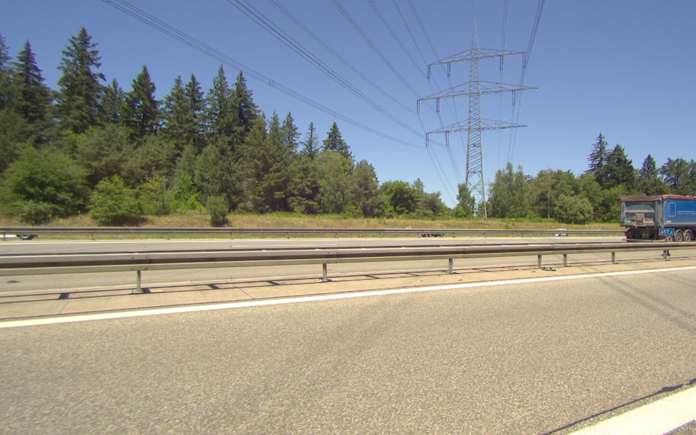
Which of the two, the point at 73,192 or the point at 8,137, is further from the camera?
the point at 8,137

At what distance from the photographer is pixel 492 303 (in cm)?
749

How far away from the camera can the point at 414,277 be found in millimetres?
10531

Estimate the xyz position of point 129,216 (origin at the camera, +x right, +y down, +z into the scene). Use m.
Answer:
(-30.96, -0.10, 57.40)

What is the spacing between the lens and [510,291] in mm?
8776

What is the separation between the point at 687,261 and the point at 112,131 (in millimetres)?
78368

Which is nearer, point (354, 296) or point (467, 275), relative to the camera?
point (354, 296)

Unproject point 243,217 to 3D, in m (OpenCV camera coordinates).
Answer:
(-16.77, -0.08, 65.52)

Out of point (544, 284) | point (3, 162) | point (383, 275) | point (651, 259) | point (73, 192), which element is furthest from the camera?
point (3, 162)

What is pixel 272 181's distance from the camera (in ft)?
258

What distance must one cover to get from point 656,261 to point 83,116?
296 ft

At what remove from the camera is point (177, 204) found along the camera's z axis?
6574 cm

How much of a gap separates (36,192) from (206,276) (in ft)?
182

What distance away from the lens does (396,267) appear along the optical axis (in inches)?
505

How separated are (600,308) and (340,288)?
4767 mm

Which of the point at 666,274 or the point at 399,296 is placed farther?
the point at 666,274

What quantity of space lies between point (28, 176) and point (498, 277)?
199 feet

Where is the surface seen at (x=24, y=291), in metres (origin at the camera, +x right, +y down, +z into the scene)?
(-6.45, 1.41, 8.01)

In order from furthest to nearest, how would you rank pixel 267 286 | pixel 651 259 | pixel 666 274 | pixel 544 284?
1. pixel 651 259
2. pixel 666 274
3. pixel 544 284
4. pixel 267 286

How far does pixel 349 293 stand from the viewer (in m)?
8.11

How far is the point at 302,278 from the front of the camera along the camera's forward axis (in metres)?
10.1

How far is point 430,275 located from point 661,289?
5084mm

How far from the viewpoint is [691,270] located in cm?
1307
